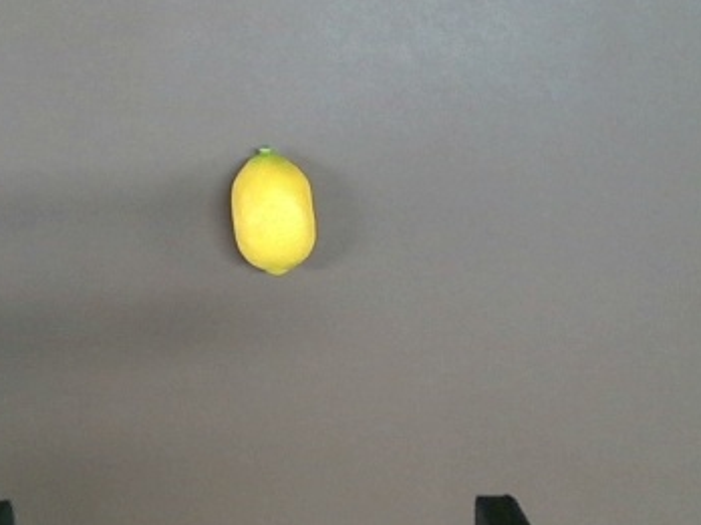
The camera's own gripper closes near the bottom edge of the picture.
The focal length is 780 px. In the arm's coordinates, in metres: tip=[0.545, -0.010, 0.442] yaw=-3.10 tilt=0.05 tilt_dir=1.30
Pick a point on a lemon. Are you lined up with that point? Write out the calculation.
Lemon: at (274, 220)
Where the gripper would land: (285, 219)
Error right in the picture ≈ -0.008 m
Error up in the picture ≈ -0.001 m
Picture right, in the arm's axes = (cos(yaw), sin(yaw)) = (cos(-3.10), sin(-3.10)) = (-0.999, -0.042)
Picture up, in the arm's axes = (-sin(yaw), cos(yaw)) = (0.042, -0.999)
Move = error right × picture right + error up × picture up = -0.008 × (-0.999, -0.042) + (-0.001) × (0.042, -0.999) = (0.008, 0.001) m
Target = tip + move = (0.545, -0.010) + (0.008, 0.001) = (0.553, -0.009) m
Distance to move = √(0.008² + 0.001²) = 0.008 m
Lined up (within 0.02 m)? 0.008 < 0.02, so yes
